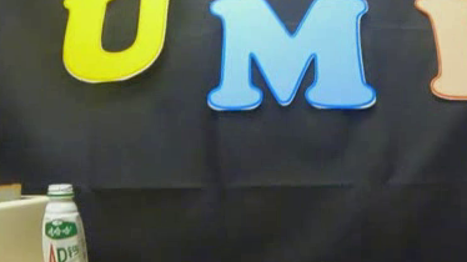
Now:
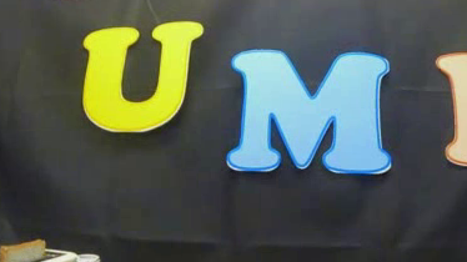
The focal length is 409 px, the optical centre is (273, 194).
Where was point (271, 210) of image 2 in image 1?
[255, 150]
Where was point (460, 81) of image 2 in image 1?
[440, 20]
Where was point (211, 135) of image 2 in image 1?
[191, 79]
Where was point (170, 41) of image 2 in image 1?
out of view
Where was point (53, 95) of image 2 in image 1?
[33, 54]
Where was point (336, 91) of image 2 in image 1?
[316, 30]
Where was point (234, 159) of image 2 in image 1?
[214, 98]
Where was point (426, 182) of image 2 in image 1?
[413, 117]
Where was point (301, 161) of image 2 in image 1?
[283, 98]
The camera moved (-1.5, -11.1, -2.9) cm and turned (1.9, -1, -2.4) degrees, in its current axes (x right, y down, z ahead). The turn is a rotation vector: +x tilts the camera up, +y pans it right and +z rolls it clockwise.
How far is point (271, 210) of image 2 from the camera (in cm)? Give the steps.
In image 1: (255, 150)
Lens distortion: too large to triangulate
Estimated depth ~ 85.7 cm
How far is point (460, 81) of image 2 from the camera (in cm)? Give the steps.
In image 1: (440, 20)
Lens distortion: too large to triangulate
Estimated depth ~ 82.1 cm
